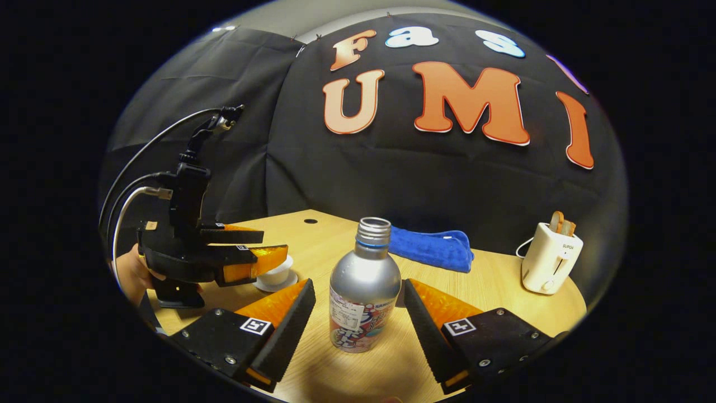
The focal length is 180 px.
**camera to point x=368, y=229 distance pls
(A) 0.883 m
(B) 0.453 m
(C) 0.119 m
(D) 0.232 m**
(C)

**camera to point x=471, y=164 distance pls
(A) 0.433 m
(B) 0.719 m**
(A)

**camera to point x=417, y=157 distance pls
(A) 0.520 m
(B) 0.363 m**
(A)

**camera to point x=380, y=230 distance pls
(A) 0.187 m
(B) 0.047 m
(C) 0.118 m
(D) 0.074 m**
(C)

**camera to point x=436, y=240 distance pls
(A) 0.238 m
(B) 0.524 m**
(B)

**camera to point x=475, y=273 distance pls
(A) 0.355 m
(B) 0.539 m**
(A)

